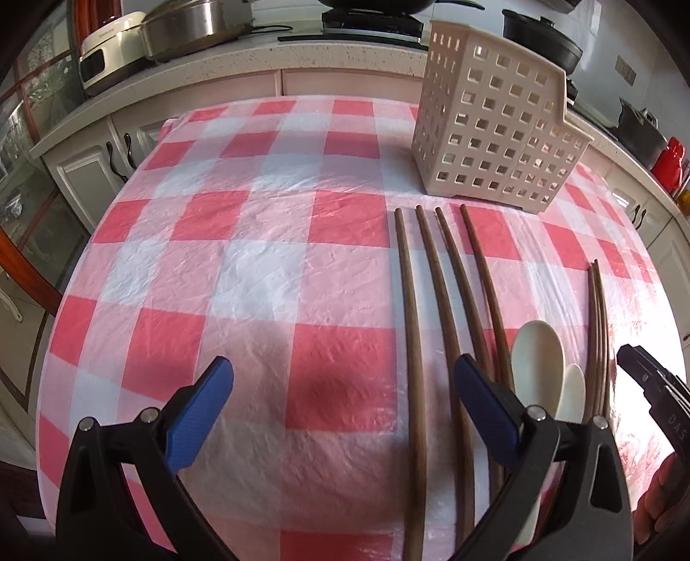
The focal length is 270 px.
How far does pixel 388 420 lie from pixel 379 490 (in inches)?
1.52

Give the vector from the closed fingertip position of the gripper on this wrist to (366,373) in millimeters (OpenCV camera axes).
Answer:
(12, 12, 4)

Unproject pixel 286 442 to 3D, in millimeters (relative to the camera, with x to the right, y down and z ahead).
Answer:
(-29, 79, 114)

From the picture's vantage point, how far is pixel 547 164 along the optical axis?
0.165 m

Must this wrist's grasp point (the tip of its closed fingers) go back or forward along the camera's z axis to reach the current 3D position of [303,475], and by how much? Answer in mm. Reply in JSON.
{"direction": "back", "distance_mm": 26}

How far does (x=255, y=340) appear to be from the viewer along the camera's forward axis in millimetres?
141

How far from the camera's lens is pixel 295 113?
0.985ft

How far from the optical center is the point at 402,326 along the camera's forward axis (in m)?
0.150

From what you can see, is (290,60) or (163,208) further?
(290,60)

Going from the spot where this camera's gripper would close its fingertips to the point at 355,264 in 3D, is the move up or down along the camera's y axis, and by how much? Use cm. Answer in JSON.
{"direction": "up", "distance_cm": 4.7}

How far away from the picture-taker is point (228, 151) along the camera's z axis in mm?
245

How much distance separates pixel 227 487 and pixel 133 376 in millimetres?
89

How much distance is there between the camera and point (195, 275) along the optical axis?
0.528ft

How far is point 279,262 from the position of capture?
0.555 feet

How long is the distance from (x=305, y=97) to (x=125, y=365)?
40.9 cm

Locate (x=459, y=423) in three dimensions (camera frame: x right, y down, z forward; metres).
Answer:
(0.062, 0.075, 0.120)

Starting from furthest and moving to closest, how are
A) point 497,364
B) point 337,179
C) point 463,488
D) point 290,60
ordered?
point 290,60 > point 337,179 > point 497,364 > point 463,488

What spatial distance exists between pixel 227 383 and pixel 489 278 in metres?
0.170

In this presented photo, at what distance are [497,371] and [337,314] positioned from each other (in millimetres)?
104

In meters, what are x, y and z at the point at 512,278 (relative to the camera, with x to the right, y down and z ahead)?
(0.127, -0.004, 0.173)

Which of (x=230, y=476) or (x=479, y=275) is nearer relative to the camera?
(x=230, y=476)

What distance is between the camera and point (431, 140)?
188 millimetres

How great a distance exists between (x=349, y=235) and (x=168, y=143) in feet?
0.981

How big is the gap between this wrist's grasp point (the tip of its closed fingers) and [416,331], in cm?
4.6

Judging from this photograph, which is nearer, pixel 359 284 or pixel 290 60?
pixel 359 284

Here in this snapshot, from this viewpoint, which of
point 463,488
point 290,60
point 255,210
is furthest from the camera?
point 290,60

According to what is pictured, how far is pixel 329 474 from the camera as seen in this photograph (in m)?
0.106
